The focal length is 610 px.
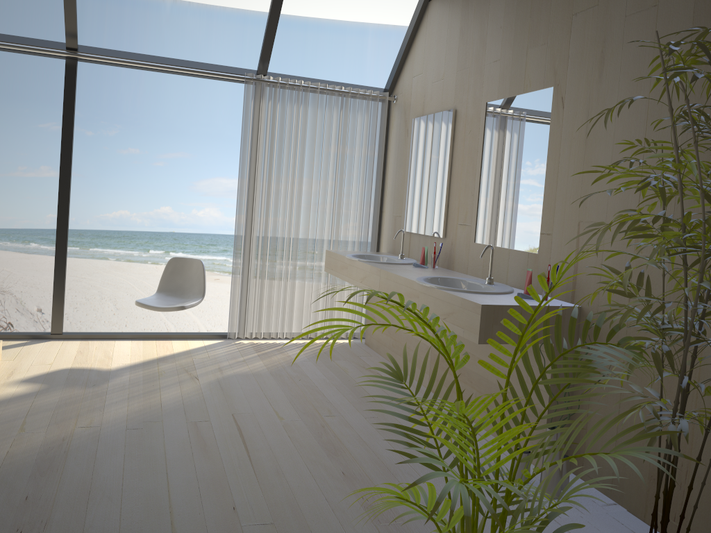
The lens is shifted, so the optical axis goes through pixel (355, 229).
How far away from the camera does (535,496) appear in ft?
4.82

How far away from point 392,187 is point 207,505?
323cm

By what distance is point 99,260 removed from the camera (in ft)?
46.4

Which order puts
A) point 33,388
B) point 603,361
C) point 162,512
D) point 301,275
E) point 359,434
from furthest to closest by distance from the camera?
1. point 301,275
2. point 33,388
3. point 359,434
4. point 162,512
5. point 603,361

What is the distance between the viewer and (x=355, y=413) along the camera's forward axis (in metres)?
3.44

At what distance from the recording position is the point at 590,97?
2.88m

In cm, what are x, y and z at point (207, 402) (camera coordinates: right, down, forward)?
(-83, 96, 342)

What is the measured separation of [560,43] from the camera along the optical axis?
3.11 m

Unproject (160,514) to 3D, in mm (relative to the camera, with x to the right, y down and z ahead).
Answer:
(-704, 1030, 2221)

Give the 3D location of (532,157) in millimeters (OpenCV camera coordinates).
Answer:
(949, -388, 3289)

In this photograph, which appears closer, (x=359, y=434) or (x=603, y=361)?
(x=603, y=361)

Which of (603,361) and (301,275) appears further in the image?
(301,275)

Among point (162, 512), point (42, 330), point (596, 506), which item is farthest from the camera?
point (42, 330)

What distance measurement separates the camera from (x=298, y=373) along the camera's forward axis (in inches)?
162

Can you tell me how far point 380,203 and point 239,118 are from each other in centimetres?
1026

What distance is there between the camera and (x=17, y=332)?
4481mm

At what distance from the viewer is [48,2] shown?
1328 cm

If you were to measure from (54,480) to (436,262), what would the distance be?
251 centimetres

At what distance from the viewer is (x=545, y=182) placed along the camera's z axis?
125 inches

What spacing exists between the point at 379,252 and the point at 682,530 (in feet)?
10.1

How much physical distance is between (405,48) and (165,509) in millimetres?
3777

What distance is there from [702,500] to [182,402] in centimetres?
250

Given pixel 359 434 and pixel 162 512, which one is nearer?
pixel 162 512
